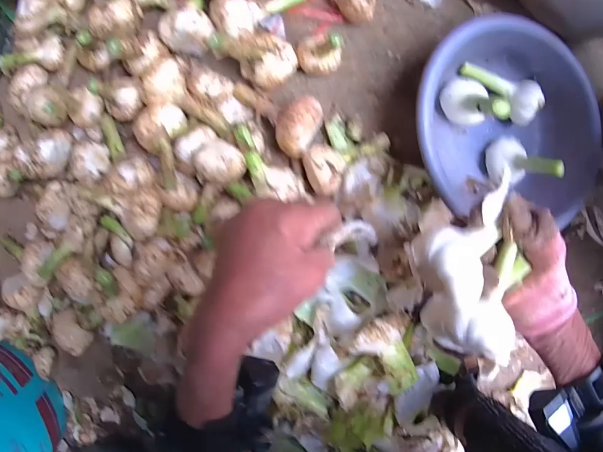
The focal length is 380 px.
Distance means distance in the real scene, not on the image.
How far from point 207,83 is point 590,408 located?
45.6 cm

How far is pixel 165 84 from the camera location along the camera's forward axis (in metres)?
0.329

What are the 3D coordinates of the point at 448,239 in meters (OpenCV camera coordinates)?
(0.092, 0.007, 0.224)

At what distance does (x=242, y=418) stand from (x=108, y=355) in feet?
0.922

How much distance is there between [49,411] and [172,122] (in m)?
0.432

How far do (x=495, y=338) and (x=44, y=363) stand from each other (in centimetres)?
60.9

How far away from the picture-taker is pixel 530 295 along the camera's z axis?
0.256 m

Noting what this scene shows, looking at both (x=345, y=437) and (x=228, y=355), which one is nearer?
(x=228, y=355)

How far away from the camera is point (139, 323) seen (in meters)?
0.394

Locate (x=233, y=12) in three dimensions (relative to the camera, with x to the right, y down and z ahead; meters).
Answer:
(-0.067, -0.204, 0.315)

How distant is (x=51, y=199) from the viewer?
34.8cm

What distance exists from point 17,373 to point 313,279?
0.482 meters

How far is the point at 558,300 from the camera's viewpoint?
0.249 m

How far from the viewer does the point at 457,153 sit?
404 mm

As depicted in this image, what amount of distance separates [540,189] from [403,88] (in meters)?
0.211

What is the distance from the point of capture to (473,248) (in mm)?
234

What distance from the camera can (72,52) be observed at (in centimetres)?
34.2

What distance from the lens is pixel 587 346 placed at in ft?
0.798

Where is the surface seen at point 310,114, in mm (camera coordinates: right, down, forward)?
(7, -104, 341)
